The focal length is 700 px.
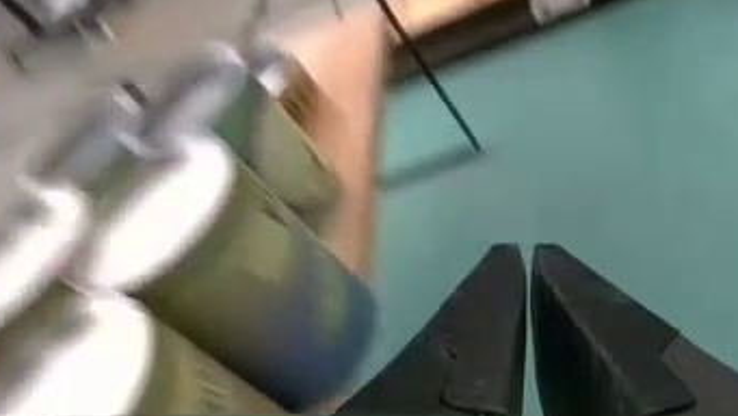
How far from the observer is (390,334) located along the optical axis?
486 mm

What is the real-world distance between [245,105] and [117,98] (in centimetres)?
9.5

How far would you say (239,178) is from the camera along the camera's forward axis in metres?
0.241

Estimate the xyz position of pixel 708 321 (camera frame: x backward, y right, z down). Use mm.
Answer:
(-362, 183, 62)

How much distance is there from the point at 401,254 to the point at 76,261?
0.992 feet

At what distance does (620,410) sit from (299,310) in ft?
0.660

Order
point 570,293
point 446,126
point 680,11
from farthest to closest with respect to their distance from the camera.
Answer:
1. point 446,126
2. point 680,11
3. point 570,293

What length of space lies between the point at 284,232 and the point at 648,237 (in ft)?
0.847

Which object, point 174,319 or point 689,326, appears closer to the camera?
point 174,319

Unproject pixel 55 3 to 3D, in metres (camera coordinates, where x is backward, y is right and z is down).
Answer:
(-4.029, -1.715, -1.137)

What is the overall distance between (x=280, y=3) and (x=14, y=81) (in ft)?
5.976

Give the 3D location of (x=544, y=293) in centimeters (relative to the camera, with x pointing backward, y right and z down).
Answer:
(-8.9, 2.3, 1.1)

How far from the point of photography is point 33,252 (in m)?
0.271

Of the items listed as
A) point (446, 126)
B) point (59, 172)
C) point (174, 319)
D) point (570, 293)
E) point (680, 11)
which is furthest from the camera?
point (446, 126)

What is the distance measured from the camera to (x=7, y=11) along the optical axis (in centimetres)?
407.2

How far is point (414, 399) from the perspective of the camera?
0.062 meters

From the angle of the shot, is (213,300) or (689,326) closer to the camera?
(213,300)

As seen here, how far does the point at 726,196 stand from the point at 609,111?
119 mm

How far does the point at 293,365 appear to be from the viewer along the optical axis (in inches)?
10.22

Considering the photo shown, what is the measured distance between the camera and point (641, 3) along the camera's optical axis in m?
0.545

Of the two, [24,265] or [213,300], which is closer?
[213,300]

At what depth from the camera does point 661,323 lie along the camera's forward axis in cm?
7.5

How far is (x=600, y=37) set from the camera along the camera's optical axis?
550mm
